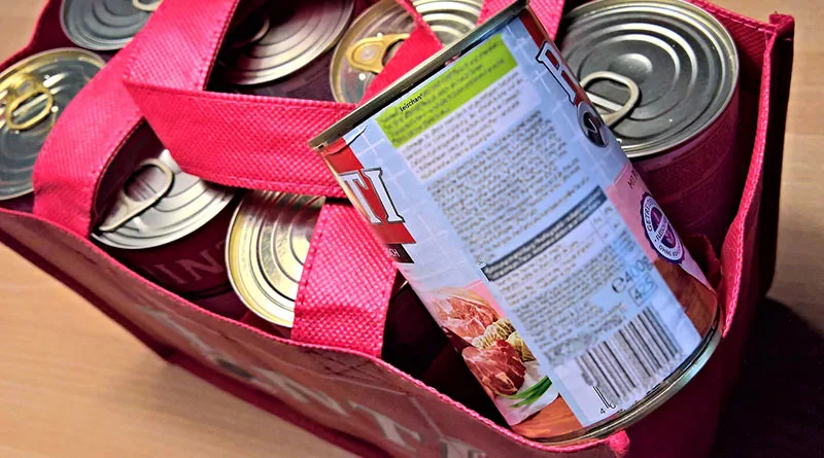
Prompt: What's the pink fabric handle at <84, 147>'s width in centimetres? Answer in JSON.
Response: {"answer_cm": 2.8}

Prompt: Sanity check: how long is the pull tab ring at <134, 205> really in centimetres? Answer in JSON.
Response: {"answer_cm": 4.0}

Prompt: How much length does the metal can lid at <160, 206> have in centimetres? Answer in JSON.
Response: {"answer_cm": 6.1}

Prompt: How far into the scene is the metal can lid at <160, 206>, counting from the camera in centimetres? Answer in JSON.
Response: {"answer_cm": 52.1}

